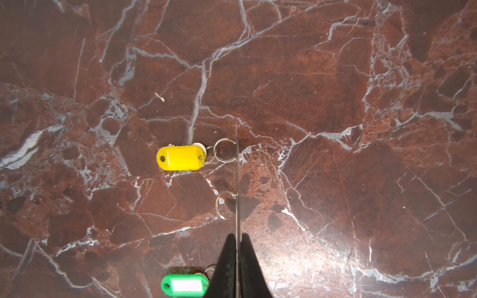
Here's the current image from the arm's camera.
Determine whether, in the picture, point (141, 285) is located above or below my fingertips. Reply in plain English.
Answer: In the picture, point (141, 285) is below the fingertips.
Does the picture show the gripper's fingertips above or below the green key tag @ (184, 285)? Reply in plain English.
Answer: In the picture, the gripper's fingertips are above the green key tag @ (184, 285).
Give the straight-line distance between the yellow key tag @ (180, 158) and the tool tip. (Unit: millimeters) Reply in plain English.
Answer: About 88 mm.
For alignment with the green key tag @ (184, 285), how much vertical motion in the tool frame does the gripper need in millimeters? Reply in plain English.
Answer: That's 102 mm down, gripper frame.
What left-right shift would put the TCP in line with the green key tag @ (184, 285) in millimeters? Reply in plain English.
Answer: Something like 52 mm to the left.
